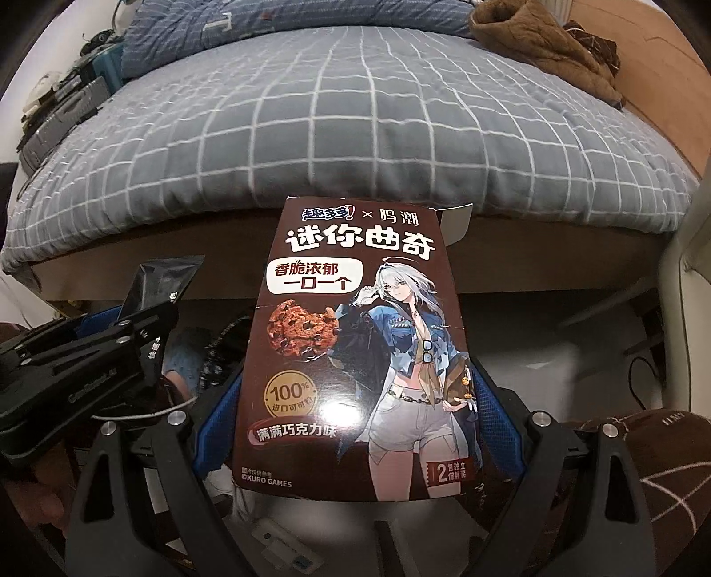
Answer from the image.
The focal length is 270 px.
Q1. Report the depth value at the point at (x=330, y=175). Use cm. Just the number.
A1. 19.8

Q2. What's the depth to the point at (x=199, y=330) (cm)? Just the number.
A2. 61.1

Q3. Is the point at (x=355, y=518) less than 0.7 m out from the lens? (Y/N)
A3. Y

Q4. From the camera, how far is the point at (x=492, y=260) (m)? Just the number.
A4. 0.325

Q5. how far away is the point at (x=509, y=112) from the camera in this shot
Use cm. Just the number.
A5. 20.8

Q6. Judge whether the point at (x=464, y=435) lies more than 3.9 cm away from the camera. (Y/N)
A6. Y

